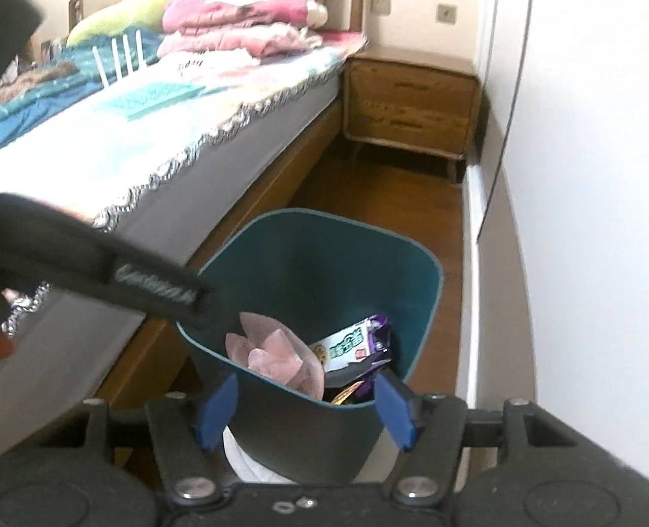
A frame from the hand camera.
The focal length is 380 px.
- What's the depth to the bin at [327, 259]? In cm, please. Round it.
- 47 centimeters.
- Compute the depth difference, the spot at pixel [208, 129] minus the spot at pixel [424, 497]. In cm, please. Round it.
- 55 centimeters.
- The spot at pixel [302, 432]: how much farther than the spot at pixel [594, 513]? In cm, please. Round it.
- 27 centimeters.
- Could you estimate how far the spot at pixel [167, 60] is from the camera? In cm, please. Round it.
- 101 centimeters.
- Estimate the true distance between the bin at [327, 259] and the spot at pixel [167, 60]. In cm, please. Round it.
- 98 centimeters.
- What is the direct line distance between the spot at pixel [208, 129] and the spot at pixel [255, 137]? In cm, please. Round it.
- 16 centimeters.
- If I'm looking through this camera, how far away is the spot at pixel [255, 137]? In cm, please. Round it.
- 74 centimeters.
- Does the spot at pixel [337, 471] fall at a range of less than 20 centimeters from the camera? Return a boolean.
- False
